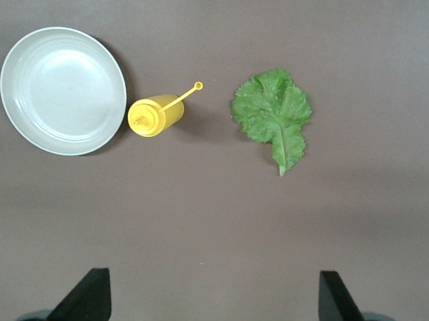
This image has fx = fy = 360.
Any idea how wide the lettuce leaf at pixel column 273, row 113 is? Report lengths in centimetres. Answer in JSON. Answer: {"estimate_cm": 14.4}
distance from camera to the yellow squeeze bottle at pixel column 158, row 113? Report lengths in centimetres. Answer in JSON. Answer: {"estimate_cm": 43.2}
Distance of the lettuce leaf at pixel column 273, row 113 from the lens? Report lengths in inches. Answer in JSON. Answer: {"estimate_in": 22.3}
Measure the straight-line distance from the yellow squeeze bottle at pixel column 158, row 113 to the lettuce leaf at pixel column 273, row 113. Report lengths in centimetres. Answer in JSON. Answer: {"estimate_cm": 20.4}
